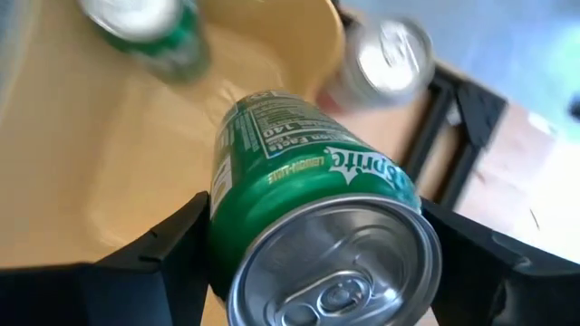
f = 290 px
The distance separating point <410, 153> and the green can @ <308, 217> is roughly 296 mm.
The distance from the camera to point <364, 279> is 78 mm.
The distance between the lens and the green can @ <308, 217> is 71 mm.
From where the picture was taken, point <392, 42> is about 198 mm away.
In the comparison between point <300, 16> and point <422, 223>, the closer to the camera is point <422, 223>.
